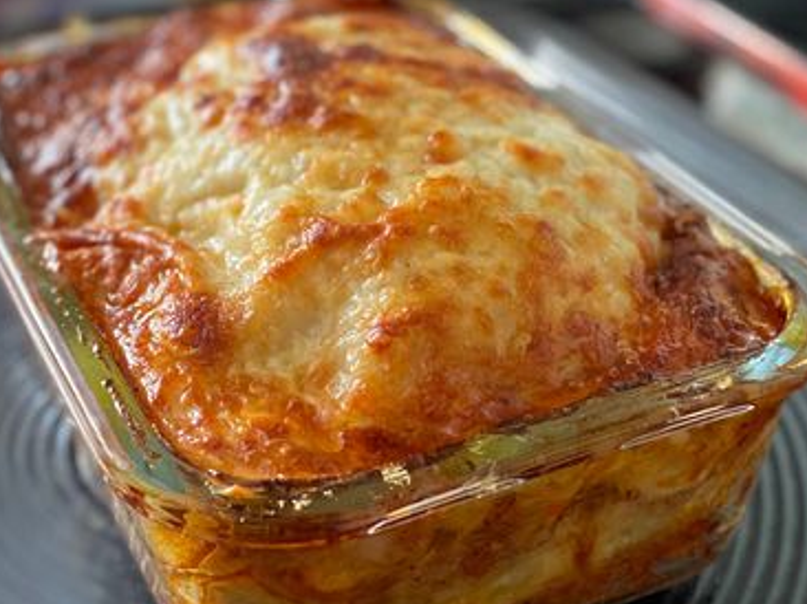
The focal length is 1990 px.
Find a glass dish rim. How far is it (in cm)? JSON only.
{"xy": [409, 477], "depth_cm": 37.4}
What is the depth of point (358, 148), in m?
0.449
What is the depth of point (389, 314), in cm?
40.6
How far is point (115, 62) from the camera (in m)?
0.543
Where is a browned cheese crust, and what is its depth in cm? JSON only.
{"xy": [351, 232], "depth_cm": 42.2}
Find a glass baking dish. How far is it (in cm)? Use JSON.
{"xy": [422, 514], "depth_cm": 37.4}
